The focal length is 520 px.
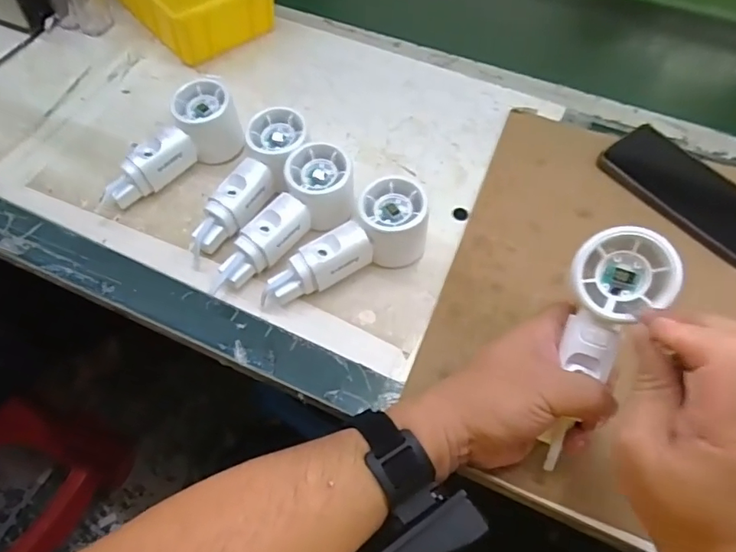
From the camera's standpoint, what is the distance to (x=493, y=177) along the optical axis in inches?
20.53

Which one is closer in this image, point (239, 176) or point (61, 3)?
point (239, 176)

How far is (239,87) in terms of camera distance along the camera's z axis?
0.585 m

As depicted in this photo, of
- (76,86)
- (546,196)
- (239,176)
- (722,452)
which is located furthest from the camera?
(76,86)

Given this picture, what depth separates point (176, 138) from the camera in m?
0.481

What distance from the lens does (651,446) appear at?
0.840 feet

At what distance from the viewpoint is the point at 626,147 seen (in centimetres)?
53.8

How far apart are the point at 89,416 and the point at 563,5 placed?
4.056 feet

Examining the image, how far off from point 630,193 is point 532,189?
9.0 centimetres

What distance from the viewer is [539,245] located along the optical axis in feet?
1.578

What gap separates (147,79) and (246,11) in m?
0.138

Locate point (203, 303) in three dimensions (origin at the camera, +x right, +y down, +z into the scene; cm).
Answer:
(-14.2, 2.4, 44.0)

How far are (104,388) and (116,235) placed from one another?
2.591 feet

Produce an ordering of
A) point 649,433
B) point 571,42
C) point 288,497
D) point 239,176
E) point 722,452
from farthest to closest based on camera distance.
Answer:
1. point 571,42
2. point 239,176
3. point 288,497
4. point 649,433
5. point 722,452

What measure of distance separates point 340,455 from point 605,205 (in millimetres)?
350

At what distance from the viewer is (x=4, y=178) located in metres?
0.509

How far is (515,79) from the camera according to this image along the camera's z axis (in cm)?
62.6

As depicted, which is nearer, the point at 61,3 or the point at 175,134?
the point at 175,134

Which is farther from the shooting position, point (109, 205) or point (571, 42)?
point (571, 42)

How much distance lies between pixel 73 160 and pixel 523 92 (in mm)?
488

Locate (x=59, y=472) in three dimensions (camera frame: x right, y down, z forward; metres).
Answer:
(-0.664, 0.423, 1.058)

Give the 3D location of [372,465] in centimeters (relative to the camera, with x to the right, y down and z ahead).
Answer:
(0.3, 11.6, 31.1)

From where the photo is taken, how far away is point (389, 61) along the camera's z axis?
0.623 metres
